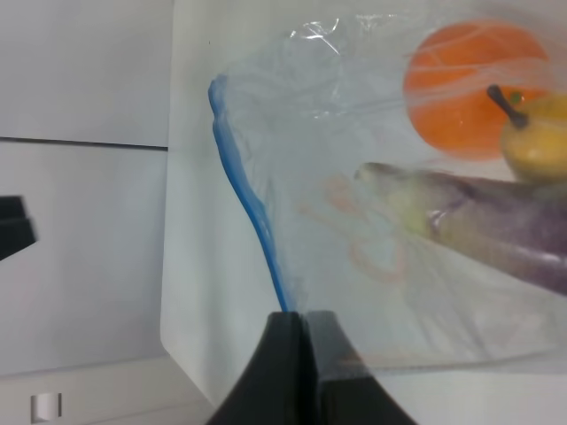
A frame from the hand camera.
the camera and the surface at column 537, row 363 more than 60 centimeters apart?
[A] Yes [B] No
[B]
I'd like the distance from the camera to the surface at column 60, row 315.
[A] 55 centimeters [B] 91 centimeters
[B]
Estimate the camera's range to the surface at column 176, row 21.
[A] 85 centimeters [B] 167 centimeters
[A]
Distance of the surface at column 176, row 94 from the lens?
[A] 86 centimeters [B] 153 centimeters
[A]
What's the depth of the surface at column 20, row 405 in this frame?
[A] 136 centimeters [B] 275 centimeters
[A]
In this picture, how far from the camera is the surface at column 46, row 286?
[A] 88 centimeters [B] 136 centimeters
[A]
